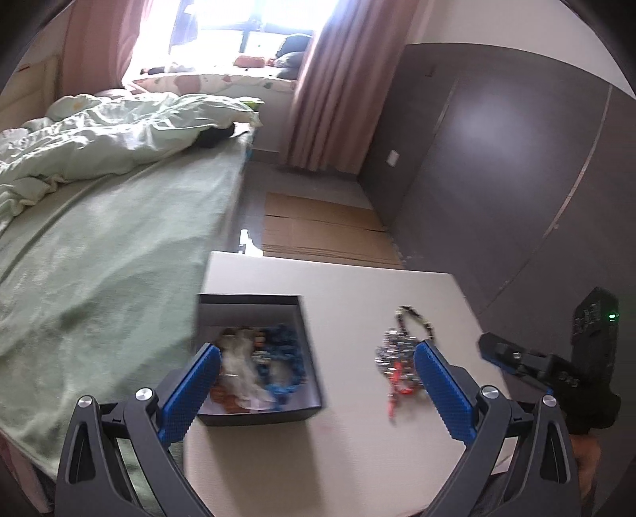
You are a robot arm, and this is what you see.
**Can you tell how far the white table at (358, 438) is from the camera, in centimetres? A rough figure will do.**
Around 21 cm.

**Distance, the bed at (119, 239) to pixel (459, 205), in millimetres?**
Around 1061 mm.

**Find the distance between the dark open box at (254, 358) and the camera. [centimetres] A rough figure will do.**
Around 21 cm.

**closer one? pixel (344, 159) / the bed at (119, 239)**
The bed at (119, 239).

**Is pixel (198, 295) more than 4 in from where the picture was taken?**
Yep.

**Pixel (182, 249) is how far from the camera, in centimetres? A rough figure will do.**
Around 32 cm.

